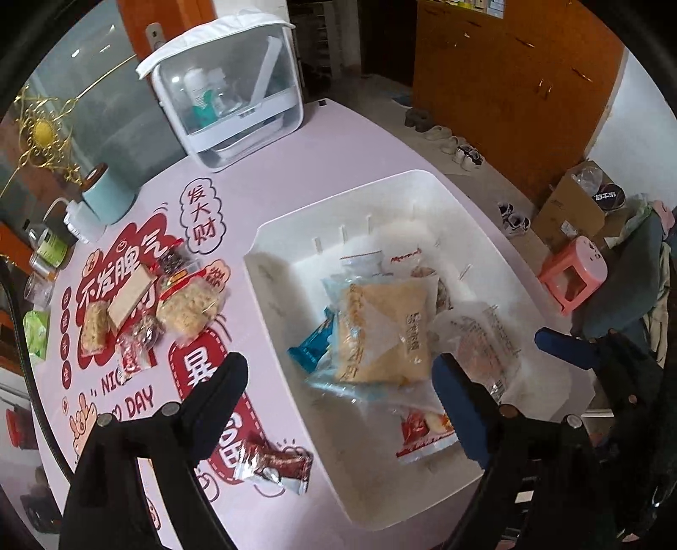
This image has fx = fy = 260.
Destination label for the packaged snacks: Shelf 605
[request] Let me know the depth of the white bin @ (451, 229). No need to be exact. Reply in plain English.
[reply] Somewhere near 0.29 m.
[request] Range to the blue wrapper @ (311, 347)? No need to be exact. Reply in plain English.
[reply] 0.26 m from the camera.
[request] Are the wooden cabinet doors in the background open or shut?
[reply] Shut
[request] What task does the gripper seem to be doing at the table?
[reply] It seems to be sorting packaged snacks between the tabletop and a bin.
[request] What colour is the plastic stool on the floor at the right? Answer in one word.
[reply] Pink
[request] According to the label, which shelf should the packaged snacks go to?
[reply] Shelf 605
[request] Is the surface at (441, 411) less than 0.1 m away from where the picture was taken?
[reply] no
